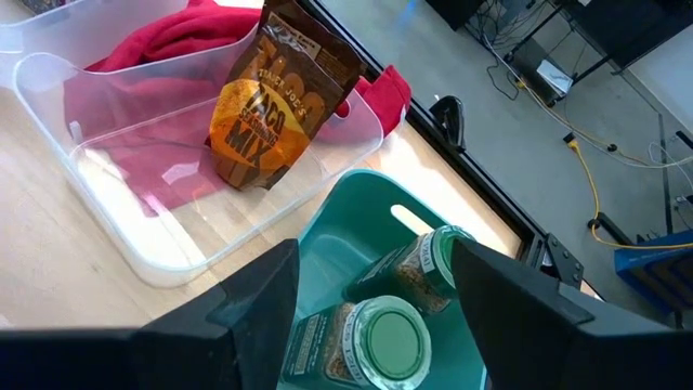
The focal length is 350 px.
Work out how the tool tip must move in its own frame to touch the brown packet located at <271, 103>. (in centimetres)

left: 6.0 centimetres, then up: 3.0 centimetres, then forward: 14.4 centimetres

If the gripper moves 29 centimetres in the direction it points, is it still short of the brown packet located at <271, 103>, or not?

no

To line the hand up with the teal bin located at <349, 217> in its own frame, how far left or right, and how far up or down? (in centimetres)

left: 0.7 centimetres, then down: 6.6 centimetres

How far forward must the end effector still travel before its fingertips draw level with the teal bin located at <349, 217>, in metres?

about 0.174 metres

